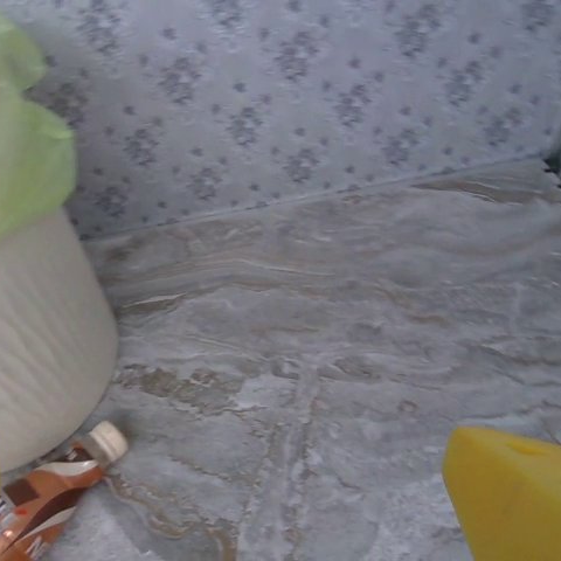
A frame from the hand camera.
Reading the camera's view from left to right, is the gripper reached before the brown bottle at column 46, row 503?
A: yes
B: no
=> B
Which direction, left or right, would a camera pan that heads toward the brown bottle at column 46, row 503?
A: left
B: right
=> A
